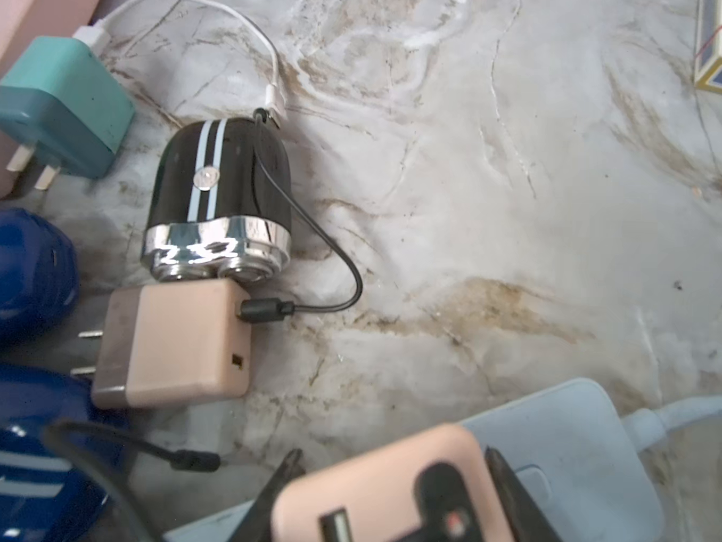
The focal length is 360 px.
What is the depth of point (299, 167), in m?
0.181
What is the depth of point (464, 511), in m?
0.062
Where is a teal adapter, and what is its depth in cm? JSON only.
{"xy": [59, 103], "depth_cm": 15.4}
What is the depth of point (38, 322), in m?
0.140
